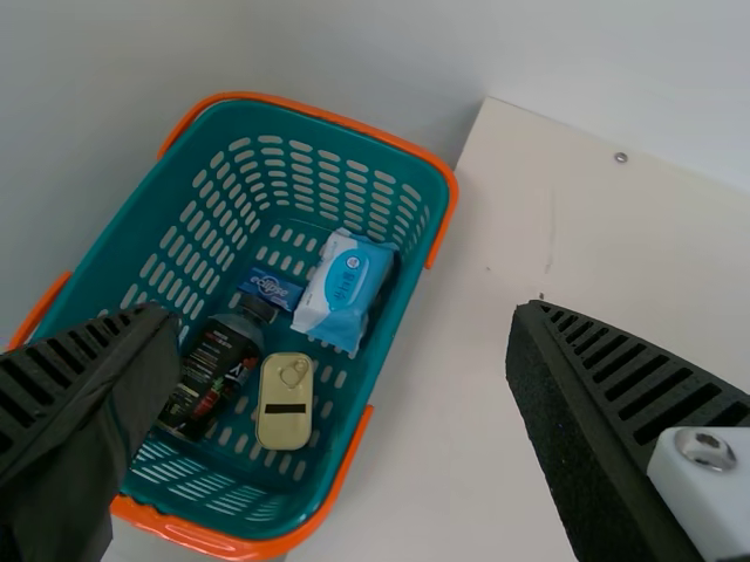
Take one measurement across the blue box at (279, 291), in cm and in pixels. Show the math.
Actual size ≈ 7.3 cm
Edges: (246, 276), (298, 300)
Apparent size = √((298 − 246)² + (300 − 276)²) = 57 px
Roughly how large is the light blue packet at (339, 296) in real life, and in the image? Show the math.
Actual size ≈ 13.6 cm
Edges: (322, 340), (364, 237)
Apparent size = √((364 − 322)² + (340 − 237)²) = 111 px
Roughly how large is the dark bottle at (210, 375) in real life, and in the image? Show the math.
Actual size ≈ 16.0 cm
Edges: (175, 432), (259, 299)
Apparent size = √((259 − 175)² + (432 − 299)²) = 157 px
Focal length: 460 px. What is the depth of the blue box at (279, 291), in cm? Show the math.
Depth = focal length × actual size / apparent size = 460 × 7.3 / 57 = 58.9 cm
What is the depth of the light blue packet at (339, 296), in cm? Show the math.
Depth = focal length × actual size / apparent size = 460 × 13.6 / 111 = 56.4 cm
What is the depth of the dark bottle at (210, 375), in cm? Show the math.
Depth = focal length × actual size / apparent size = 460 × 16.0 / 157 = 46.9 cm
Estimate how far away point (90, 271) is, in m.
0.37
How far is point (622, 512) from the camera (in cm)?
6.3
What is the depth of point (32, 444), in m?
0.07
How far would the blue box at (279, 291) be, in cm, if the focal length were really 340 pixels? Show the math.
Depth = focal length × actual size / apparent size = 340 × 7.3 / 57 = 43.5 cm
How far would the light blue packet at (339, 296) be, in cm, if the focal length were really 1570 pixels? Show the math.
Depth = focal length × actual size / apparent size = 1570 × 13.6 / 111 = 192.4 cm
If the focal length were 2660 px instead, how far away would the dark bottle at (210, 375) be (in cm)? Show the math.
Depth = focal length × actual size / apparent size = 2660 × 16.0 / 157 = 271.1 cm
